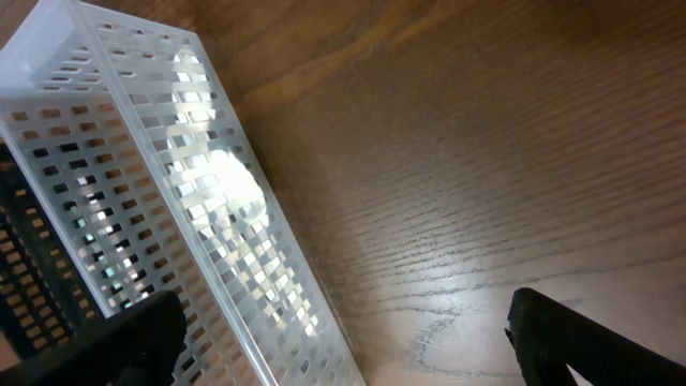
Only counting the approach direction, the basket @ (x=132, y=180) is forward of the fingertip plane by 188 millimetres.
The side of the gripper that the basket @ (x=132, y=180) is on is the left.
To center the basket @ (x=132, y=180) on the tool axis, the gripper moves 171 millimetres left and 38 millimetres down.
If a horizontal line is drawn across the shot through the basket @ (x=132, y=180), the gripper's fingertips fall below it.
